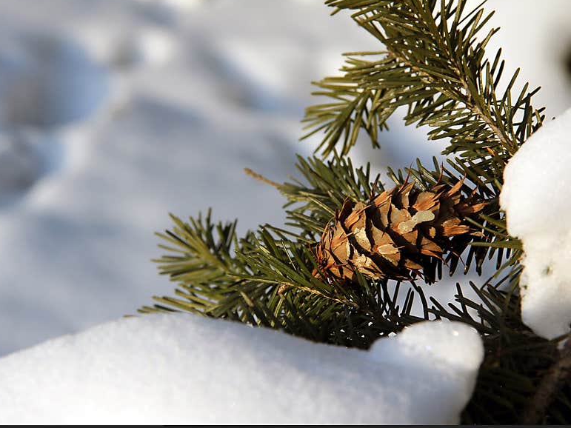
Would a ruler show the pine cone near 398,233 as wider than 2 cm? Yes.
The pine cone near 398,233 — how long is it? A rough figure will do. Around 6 cm, longest side.
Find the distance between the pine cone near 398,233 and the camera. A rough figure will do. About 33 cm from the camera.
